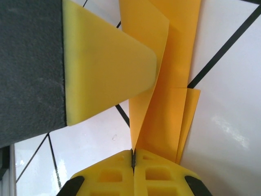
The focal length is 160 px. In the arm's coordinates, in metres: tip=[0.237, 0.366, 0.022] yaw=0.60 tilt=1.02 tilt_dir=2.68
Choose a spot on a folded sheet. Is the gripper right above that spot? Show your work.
Folded sheet: pixel (163, 110)
Where the gripper would land: (133, 159)
Error right in the picture ≈ 0.018 m
Error up in the picture ≈ 0.028 m
Picture right, in the arm's axes = (cos(yaw), sin(yaw)) = (cos(0.60), sin(0.60)) = (0.825, 0.565)
Picture up, in the arm's axes = (-sin(yaw), cos(yaw)) = (-0.565, 0.825)
Move = error right * picture right + error up * picture up = 0.018 * (0.825, 0.565) + 0.028 * (-0.565, 0.825) = (-0.001, 0.033) m
Target = tip + move = (0.237, 0.366) + (-0.001, 0.033) = (0.236, 0.399) m
Distance to move = sqrt((-0.001)^2 + 0.033^2) = 0.033 m
Lined up (within 0.02 m)? 0.033 >= 0.02, so no
